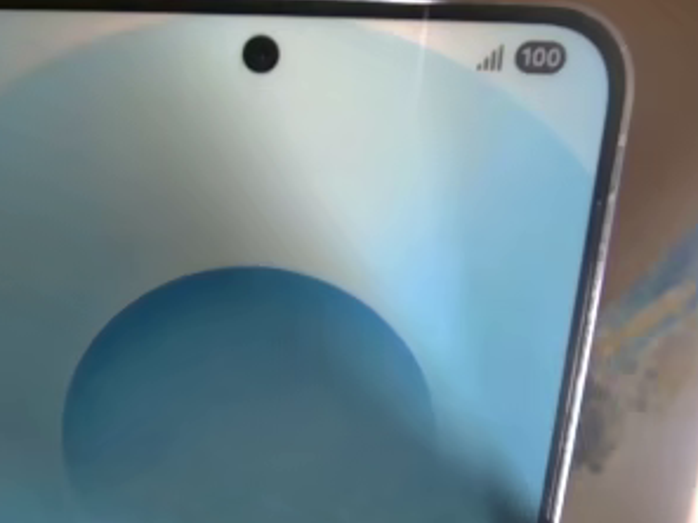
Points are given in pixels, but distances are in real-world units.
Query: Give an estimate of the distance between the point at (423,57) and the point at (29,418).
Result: The segment joining the point at (423,57) and the point at (29,418) has a length of 5.3cm.
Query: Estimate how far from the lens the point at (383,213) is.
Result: The point at (383,213) appears at a camera distance of 7.5cm.
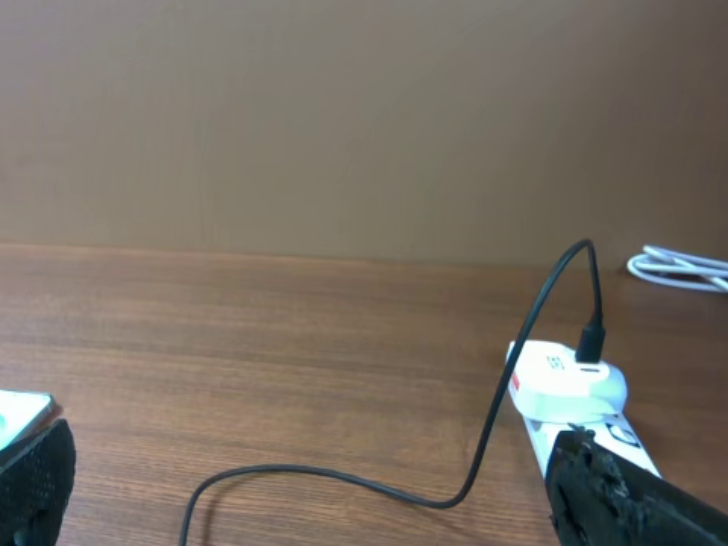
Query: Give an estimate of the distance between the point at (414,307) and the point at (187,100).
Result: The segment joining the point at (414,307) and the point at (187,100) has a length of 35.7cm.
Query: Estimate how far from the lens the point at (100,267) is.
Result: The point at (100,267) appears at a camera distance of 58.9cm.
